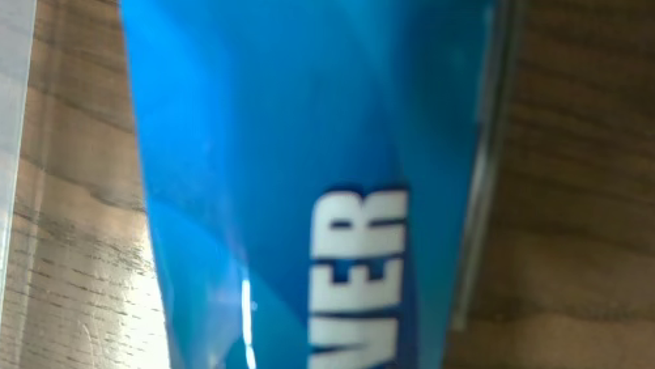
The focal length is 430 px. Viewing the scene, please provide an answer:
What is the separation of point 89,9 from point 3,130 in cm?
5.1

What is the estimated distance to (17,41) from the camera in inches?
5.06

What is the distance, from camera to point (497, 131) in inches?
4.96

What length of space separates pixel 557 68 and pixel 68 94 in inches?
5.78

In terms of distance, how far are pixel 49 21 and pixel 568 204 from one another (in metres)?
0.167

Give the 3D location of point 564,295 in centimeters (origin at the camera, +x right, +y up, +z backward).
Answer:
(7.3, -3.4, -13.5)

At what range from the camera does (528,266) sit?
134 mm

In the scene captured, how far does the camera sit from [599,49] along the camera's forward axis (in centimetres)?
12.1

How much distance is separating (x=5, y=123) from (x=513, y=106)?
160 mm

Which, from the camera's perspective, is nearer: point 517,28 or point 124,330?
point 517,28

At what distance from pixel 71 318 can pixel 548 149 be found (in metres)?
0.170

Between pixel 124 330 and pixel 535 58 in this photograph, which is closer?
pixel 535 58

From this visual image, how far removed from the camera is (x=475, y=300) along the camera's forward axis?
0.137m

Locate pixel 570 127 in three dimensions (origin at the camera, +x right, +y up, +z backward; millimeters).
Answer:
(68, 16, -125)

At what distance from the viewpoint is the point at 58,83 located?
13.1 centimetres

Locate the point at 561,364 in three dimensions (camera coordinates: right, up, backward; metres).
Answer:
(0.075, -0.058, -0.139)

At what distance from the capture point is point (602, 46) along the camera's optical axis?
0.120 meters

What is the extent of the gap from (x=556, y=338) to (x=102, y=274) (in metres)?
0.153

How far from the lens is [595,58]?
0.397 ft

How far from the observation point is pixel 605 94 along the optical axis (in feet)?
0.403
